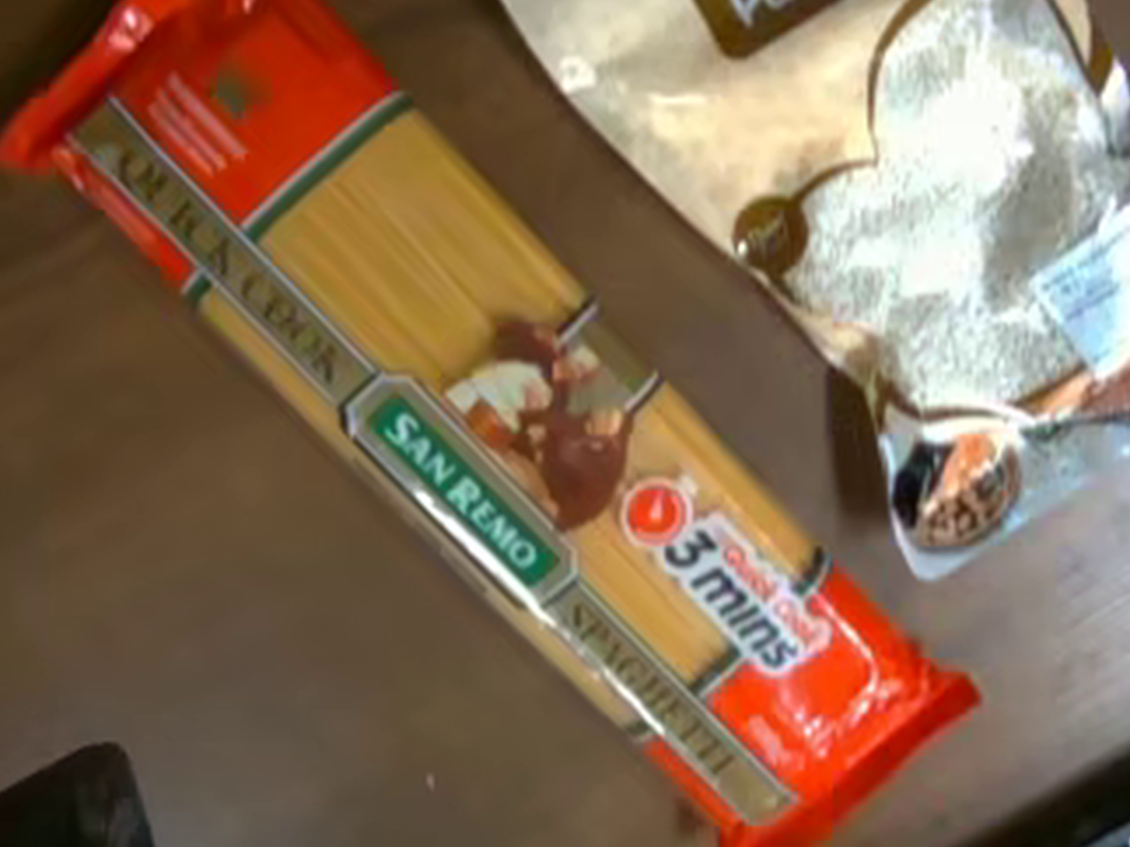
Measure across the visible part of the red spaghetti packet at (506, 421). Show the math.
True size: about 30.9 cm
Edges: (106, 30), (877, 783)
Size in pixels = sqrt((877 - 106)^2 + (783 - 30)^2) = 1078 px
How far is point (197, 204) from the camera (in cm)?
29.9
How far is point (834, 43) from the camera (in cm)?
31.1
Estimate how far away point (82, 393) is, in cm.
34.0
